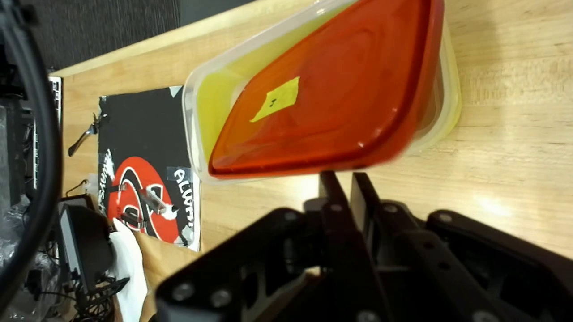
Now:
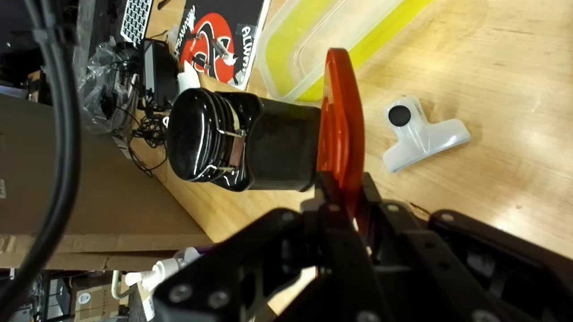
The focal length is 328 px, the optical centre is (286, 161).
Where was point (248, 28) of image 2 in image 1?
[181, 172]
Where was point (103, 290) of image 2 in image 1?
out of view
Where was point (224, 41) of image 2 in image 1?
[156, 190]
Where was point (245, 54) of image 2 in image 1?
[187, 204]
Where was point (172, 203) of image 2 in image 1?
out of view
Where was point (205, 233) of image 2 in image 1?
out of view
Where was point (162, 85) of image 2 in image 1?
[89, 261]
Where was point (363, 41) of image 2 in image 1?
hidden
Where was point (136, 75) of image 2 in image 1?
[59, 240]
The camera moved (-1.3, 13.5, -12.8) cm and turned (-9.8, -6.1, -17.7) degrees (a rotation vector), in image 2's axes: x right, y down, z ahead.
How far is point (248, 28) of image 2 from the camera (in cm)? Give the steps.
In image 1: (181, 172)
Lens distortion: small
With the camera's turn undone = (181, 172) rotated by (9.8, 6.1, 17.7) degrees = (227, 90)
Parallax in y = 90 − 28 = 62 px
Pixels from centre = 90 − 161 = -71 px
Depth = (focal length × move down − pixels from centre × move ahead) ÷ parallax = (328 × 13.5 − (-71) × (-12.8)) ÷ 62 = (4428 − 908.8) ÷ 62 = 3519.2 ÷ 62 = 56.8 cm
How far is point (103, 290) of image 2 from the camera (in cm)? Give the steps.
In image 1: out of view, so can't triangulate
Estimated depth ≈ 326.0 cm
